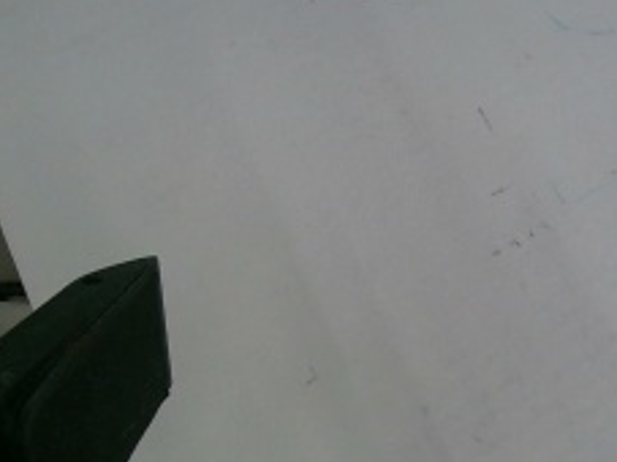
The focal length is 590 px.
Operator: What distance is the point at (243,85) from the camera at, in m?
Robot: About 0.310 m.
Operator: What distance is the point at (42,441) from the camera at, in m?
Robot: About 0.065 m.
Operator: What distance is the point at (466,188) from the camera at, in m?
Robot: About 0.288 m.
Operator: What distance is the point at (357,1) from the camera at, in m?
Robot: About 0.321 m.
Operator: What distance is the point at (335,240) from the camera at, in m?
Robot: About 0.284 m.
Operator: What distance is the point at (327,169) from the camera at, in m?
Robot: About 0.295 m.
